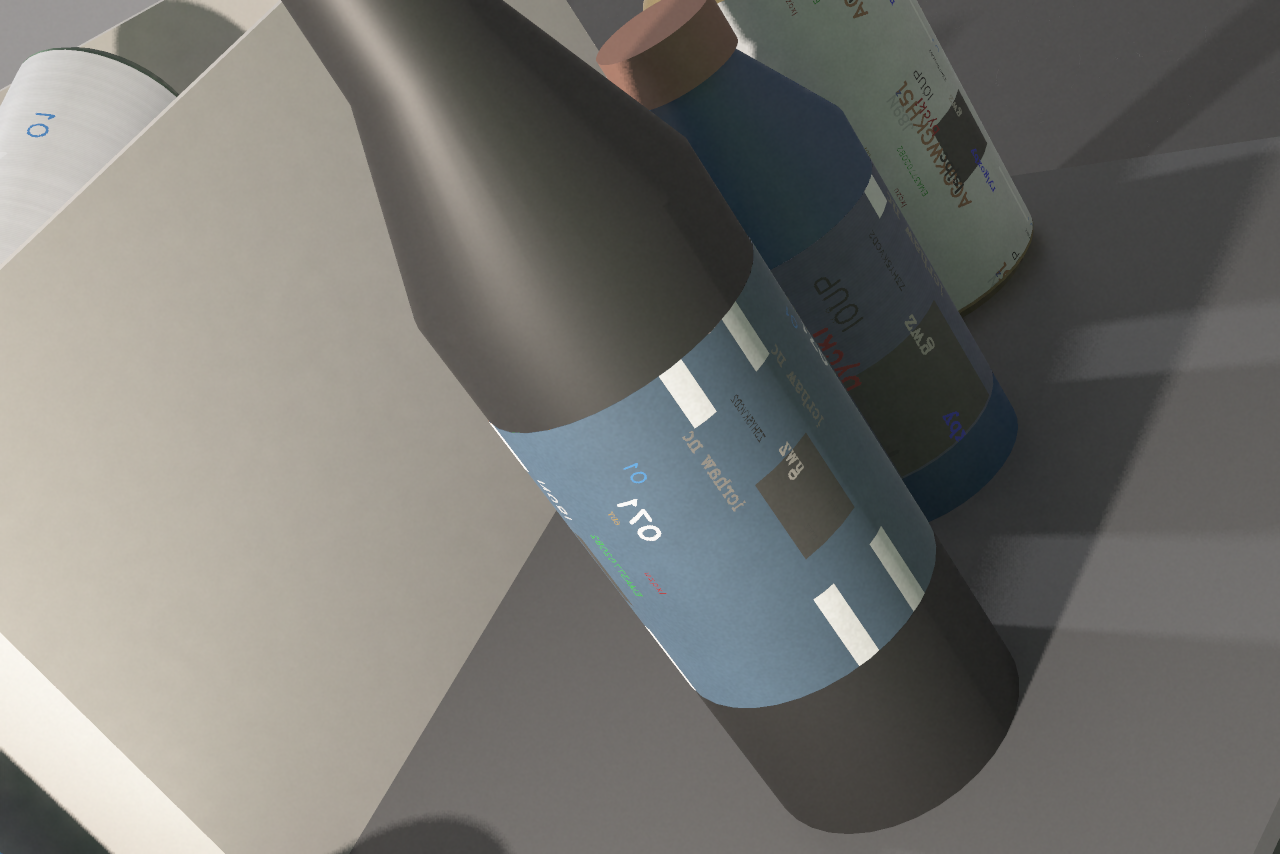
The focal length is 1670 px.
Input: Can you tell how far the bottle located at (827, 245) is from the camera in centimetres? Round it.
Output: 38 centimetres
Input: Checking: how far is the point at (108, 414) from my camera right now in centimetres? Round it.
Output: 41 centimetres
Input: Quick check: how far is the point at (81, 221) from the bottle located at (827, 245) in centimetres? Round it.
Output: 18 centimetres
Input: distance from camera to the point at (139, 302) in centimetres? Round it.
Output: 42 centimetres
